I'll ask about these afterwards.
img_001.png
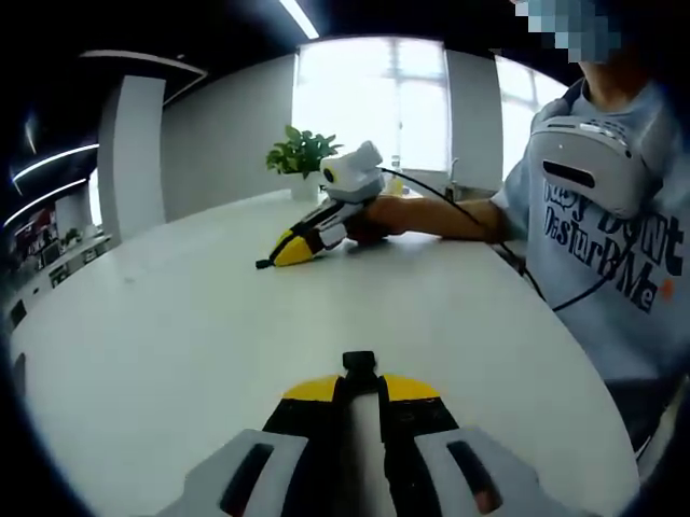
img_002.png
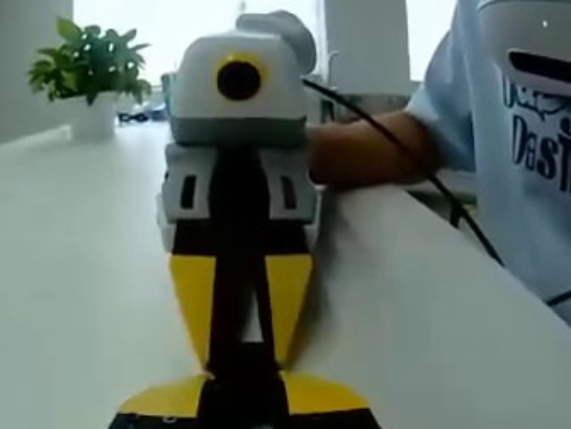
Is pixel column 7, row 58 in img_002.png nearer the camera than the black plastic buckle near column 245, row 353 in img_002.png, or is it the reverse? Between pixel column 7, row 58 in img_002.png and the black plastic buckle near column 245, row 353 in img_002.png, the one closer to the camera is the black plastic buckle near column 245, row 353 in img_002.png.
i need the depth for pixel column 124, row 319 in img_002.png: The estimated depth of pixel column 124, row 319 in img_002.png from the camera is 16.7cm.
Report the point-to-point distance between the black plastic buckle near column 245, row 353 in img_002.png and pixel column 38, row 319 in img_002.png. Straight-line distance, the black plastic buckle near column 245, row 353 in img_002.png to pixel column 38, row 319 in img_002.png: 12.1cm.
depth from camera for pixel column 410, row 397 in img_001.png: The photo places pixel column 410, row 397 in img_001.png at a depth of 8.4cm.
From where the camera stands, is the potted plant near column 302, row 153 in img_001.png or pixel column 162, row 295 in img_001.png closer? Comparing the potted plant near column 302, row 153 in img_001.png and pixel column 162, row 295 in img_001.png, the smaller distance from the camera belongs to pixel column 162, row 295 in img_001.png.
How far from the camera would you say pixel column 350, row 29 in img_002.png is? In camera coordinates, pixel column 350, row 29 in img_002.png has a depth of 215.1cm.
